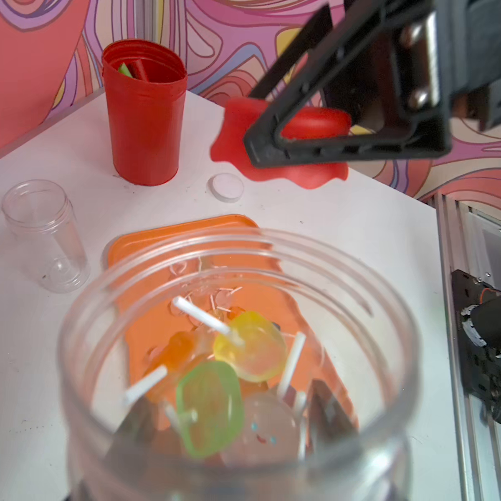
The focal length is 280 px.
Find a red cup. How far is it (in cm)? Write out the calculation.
Location: (147, 98)
Edges: (108, 116), (183, 108)
Size in pixels = √((183 − 108)² + (116 − 108)²) = 75 px
True size ≈ 10.1 cm
Distance from the camera = focal length × true size ÷ size in pixels = 280 × 10.1 ÷ 75 = 37.7 cm
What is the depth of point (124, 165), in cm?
42.9
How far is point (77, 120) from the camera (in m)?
0.503
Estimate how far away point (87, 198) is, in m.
0.413
